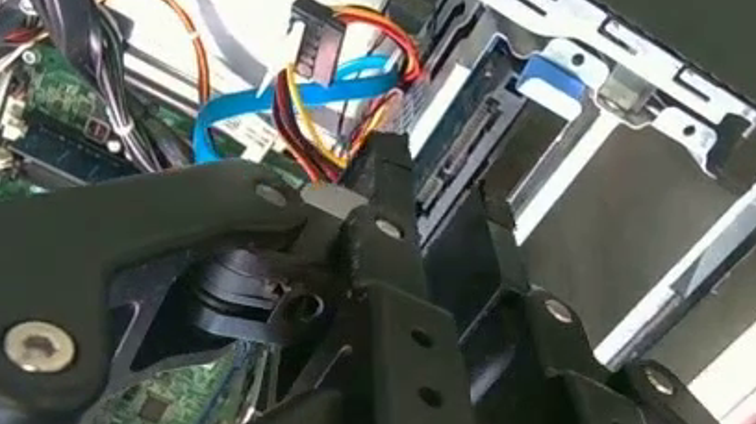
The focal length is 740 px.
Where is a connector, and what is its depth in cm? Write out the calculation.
Location: (321, 37)
Opposite edges: (318, 4), (318, 84)
Span in the image = 84 − 4 = 80 px
True span ≈ 2.2 cm
Depth = focal length × true span ÷ span in the image = 740 × 2.2 ÷ 80 = 20.4 cm
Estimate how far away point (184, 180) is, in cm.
10.3
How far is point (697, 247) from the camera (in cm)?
19.8
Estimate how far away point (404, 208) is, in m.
0.130
